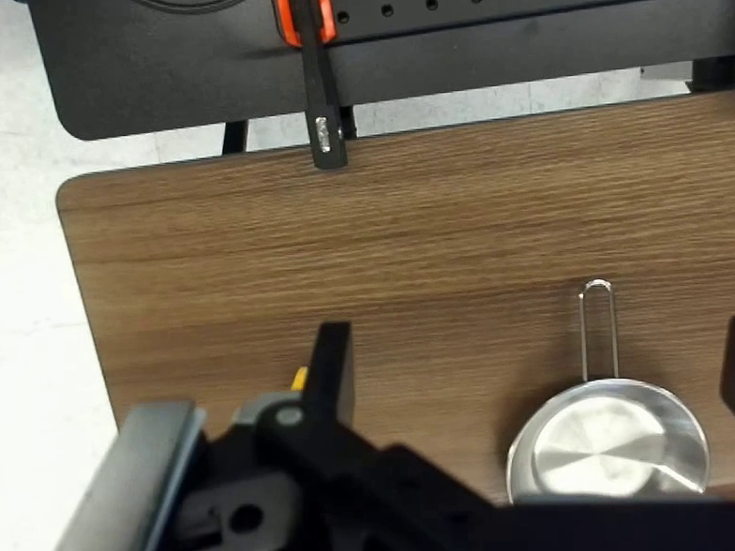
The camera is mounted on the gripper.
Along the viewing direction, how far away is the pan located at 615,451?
Approximately 18.6 inches.
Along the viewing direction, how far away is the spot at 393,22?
Approximately 14.8 inches.
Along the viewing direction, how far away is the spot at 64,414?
Approximately 51.1 inches.
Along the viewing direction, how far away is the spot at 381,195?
Approximately 16.8 inches.
